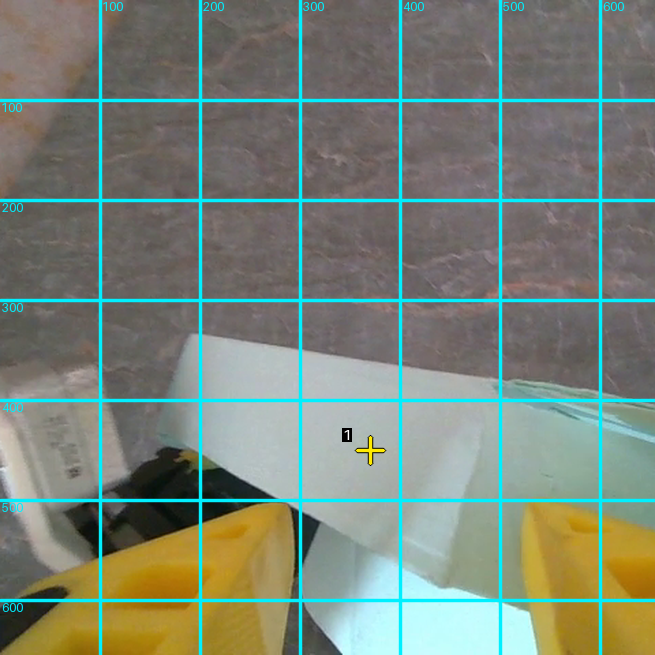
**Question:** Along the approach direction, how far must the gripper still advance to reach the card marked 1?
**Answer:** 2.6 centimeters.

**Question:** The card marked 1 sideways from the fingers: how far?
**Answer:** Left 0.8 centimeters.

